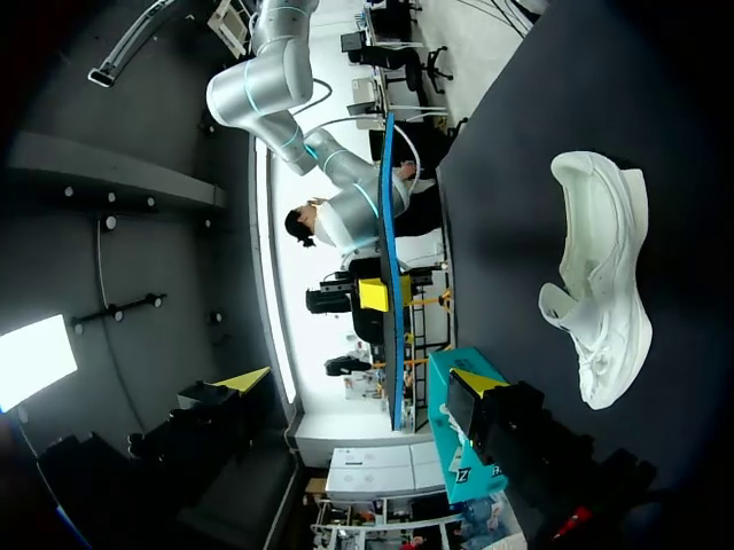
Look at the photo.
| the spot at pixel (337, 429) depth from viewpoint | 3.24 metres |
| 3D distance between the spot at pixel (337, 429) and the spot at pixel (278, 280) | 2.47 metres |
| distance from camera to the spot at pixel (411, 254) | 3.14 metres |
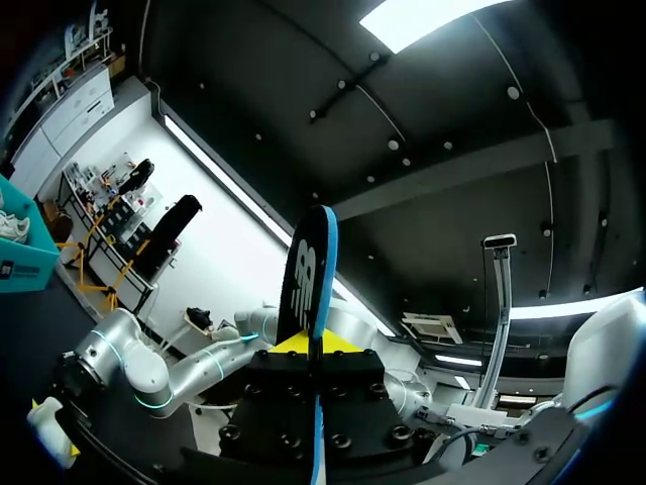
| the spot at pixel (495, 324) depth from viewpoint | 2.66 metres |
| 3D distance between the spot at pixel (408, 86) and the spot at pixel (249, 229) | 2.92 metres |
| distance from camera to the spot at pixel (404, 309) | 4.00 metres |
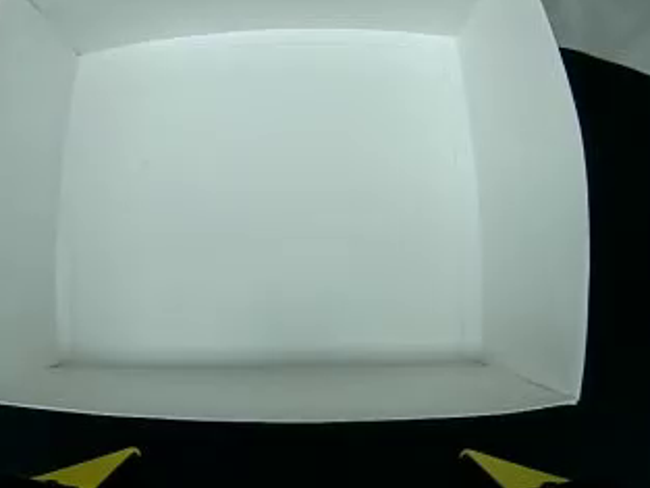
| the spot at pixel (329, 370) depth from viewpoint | 0.32 metres |
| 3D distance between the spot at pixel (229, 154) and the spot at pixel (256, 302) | 0.12 metres |
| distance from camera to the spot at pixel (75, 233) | 0.34 metres |
